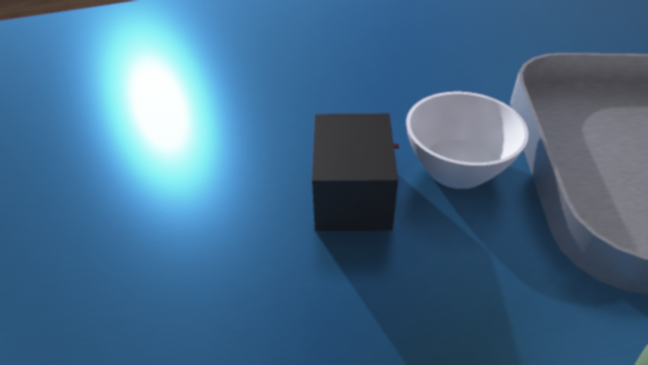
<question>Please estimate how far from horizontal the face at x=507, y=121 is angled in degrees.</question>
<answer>73</answer>
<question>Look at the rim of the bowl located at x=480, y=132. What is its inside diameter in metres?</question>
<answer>0.092</answer>
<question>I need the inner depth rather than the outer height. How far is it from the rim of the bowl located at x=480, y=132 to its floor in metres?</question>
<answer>0.039</answer>
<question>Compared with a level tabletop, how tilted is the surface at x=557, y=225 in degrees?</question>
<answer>90</answer>
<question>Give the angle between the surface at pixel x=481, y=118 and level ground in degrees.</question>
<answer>66</answer>
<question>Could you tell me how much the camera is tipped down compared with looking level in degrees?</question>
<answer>44</answer>
